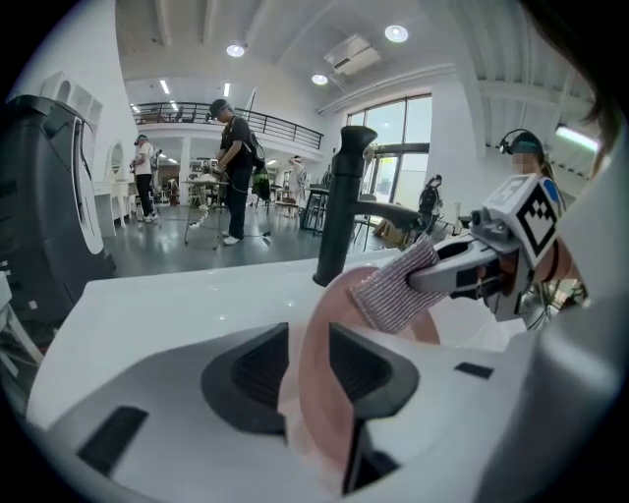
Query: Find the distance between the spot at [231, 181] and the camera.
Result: About 133 centimeters
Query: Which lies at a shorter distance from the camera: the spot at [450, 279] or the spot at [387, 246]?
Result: The spot at [450, 279]
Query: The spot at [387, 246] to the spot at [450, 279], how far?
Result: About 291 centimeters
